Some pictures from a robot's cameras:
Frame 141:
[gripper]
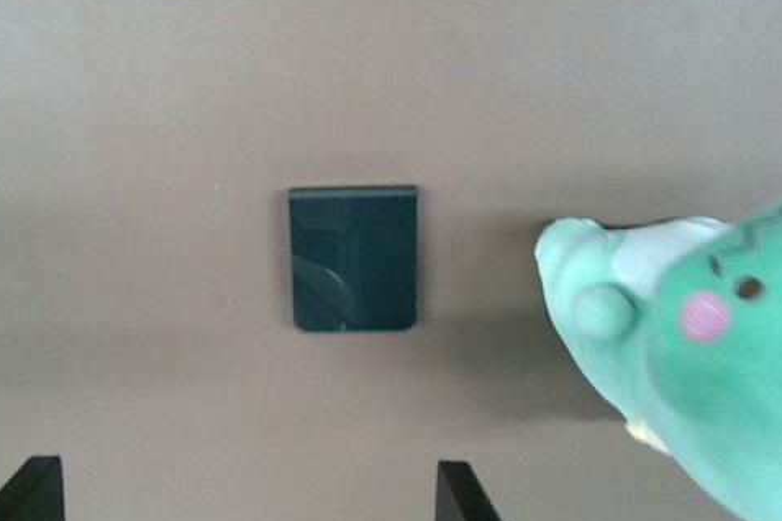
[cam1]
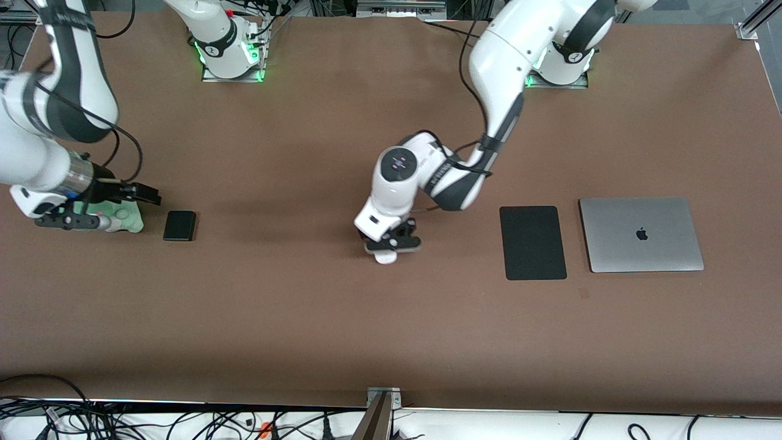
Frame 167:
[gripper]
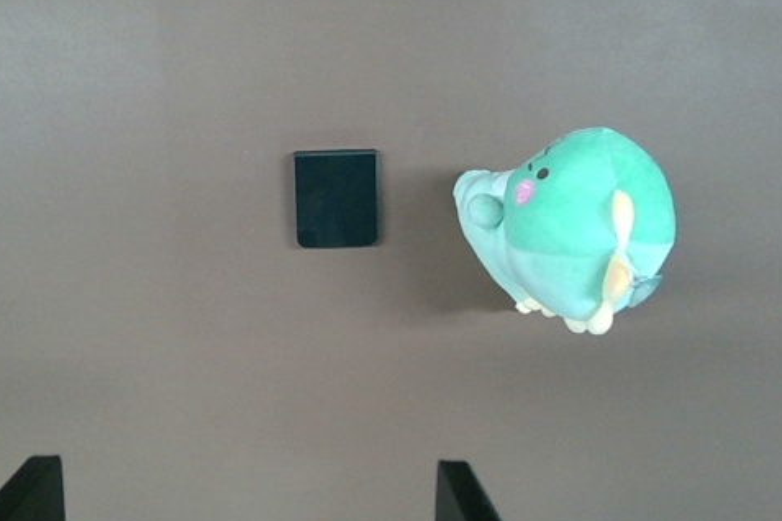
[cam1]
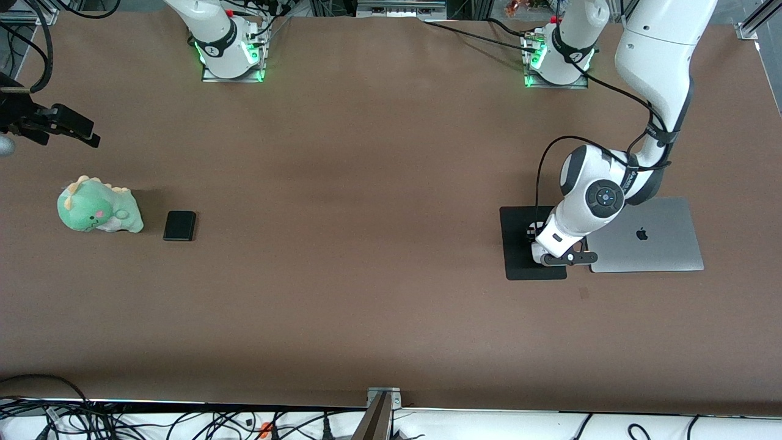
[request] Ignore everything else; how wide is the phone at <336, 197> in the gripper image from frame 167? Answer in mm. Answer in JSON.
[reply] {"value_mm": 74}
